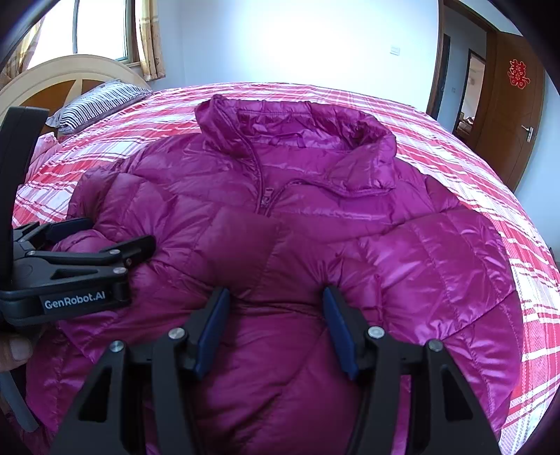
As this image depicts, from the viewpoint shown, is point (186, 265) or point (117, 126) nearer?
point (186, 265)

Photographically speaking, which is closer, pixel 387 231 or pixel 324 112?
pixel 387 231

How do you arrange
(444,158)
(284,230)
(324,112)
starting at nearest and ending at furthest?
1. (284,230)
2. (324,112)
3. (444,158)

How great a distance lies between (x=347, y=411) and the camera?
6.7 centimetres

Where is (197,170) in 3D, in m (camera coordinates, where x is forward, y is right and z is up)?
(0.185, -0.071, 0.064)

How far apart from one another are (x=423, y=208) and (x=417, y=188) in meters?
0.036

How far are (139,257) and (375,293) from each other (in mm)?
140

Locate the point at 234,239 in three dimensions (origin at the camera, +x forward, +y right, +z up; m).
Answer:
(0.126, -0.023, 0.000)

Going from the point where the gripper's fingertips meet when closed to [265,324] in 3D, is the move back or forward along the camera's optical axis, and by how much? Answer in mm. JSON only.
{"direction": "back", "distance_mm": 27}

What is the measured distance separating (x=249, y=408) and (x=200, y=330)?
0.039 metres

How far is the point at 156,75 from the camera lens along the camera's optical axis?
111.0 cm

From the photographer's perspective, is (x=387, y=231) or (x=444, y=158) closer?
(x=387, y=231)

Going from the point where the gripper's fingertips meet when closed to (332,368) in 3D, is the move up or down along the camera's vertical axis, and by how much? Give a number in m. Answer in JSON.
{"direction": "down", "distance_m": 0.022}

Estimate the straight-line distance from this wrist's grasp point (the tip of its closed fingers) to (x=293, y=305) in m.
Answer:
0.021

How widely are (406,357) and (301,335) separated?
5.2cm

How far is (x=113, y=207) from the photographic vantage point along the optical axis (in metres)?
0.147

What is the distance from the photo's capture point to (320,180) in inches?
6.84

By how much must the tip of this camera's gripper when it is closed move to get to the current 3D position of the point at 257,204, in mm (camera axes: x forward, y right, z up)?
(35, -13, 63)

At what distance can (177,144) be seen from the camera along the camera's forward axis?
0.214 metres

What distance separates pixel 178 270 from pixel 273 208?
8.4 centimetres

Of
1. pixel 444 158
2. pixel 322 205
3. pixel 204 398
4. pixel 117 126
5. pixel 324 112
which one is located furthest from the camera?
pixel 117 126

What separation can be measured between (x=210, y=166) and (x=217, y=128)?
0.043 metres

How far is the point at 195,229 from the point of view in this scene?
132mm

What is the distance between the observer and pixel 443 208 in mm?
157

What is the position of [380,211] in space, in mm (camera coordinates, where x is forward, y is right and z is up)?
(153, 84, 22)

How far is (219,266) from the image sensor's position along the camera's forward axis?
0.115 metres

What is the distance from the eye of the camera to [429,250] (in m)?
0.117
